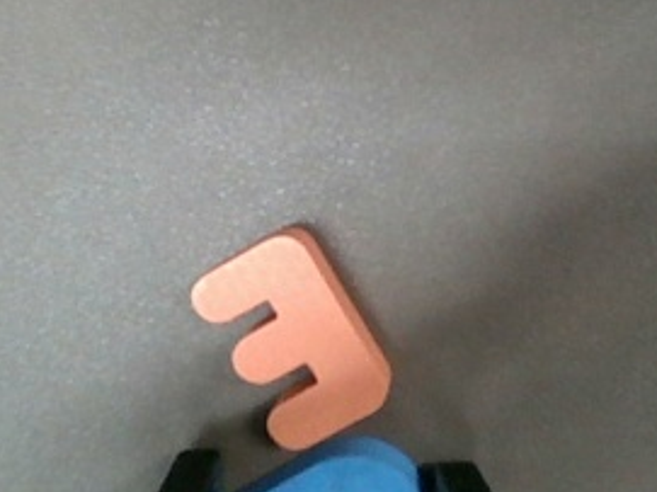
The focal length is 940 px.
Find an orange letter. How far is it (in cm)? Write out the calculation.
Position in the image: (316, 330)
Endpoints: (243, 253), (346, 427)
Size in the image = √((346 − 243)² + (427 − 253)²) = 202 px
Physical size ≈ 3.1 cm
Distance from the camera = focal length × physical size ÷ size in the image = 940 × 3.1 ÷ 202 = 14.4 cm
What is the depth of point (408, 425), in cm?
15.3
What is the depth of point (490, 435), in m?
0.152
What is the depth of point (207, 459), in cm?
15.4
